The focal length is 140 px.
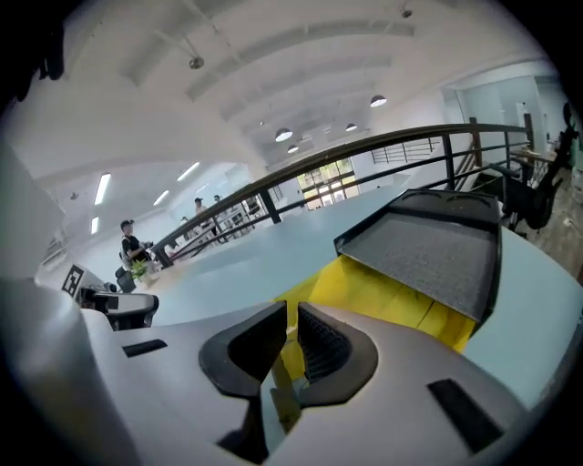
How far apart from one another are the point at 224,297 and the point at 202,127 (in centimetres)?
371.8

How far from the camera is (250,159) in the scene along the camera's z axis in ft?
14.769

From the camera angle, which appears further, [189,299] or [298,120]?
[298,120]

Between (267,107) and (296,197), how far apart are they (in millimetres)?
3803

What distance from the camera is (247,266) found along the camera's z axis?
0.436 metres

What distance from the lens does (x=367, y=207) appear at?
47.8cm

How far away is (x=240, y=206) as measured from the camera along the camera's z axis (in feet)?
12.321

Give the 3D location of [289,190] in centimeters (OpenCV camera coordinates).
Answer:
(-11.9, -202.1, 621.9)

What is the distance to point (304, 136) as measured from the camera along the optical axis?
449.9 centimetres

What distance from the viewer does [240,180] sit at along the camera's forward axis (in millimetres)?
4741

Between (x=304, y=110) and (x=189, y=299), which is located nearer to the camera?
(x=189, y=299)

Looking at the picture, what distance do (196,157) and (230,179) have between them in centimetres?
244.0

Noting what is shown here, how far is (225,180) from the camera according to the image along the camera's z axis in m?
4.595

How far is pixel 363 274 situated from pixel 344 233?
7.7 cm

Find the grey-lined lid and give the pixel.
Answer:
(437, 255)

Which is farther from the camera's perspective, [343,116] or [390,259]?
[343,116]

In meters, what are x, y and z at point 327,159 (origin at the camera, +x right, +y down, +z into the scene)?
(0.209, -0.435, 0.732)

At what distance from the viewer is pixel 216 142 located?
2.807 meters
